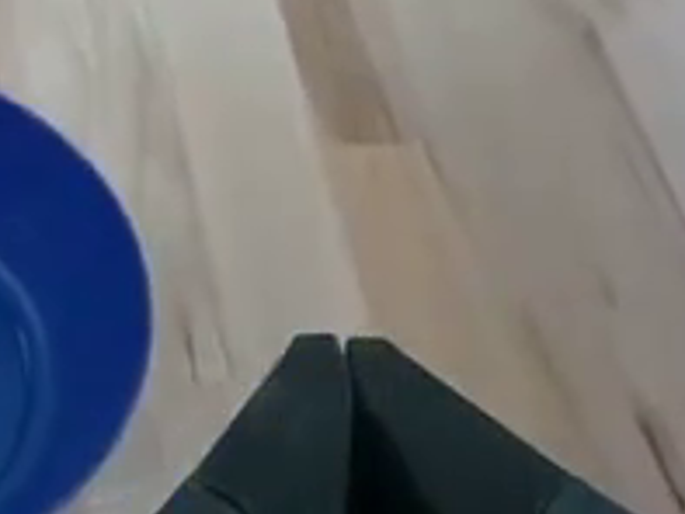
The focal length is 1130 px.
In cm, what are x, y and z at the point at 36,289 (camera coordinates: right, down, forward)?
(-7.6, 0.8, 27.4)

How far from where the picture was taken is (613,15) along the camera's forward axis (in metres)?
0.445

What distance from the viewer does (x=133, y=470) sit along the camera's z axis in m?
0.272

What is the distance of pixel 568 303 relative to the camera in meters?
0.355

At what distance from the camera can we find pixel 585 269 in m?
0.366

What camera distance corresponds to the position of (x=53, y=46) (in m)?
0.331

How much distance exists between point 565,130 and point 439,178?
0.061 metres

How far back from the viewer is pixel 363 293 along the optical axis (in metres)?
0.327

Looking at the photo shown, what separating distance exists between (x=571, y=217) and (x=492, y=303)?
0.052 metres

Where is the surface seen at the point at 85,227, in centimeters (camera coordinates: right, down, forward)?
(-6.0, -0.7, 25.9)

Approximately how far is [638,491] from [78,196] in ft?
0.579

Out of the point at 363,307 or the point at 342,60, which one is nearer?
the point at 363,307

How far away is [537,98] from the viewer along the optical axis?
1.316 ft

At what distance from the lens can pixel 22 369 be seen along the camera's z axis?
271 mm

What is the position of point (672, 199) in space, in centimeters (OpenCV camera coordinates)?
(11.2, -2.0, 39.9)

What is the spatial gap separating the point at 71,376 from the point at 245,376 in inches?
2.03

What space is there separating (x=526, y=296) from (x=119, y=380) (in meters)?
0.150

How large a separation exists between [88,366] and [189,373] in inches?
1.58

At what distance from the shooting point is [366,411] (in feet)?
0.293
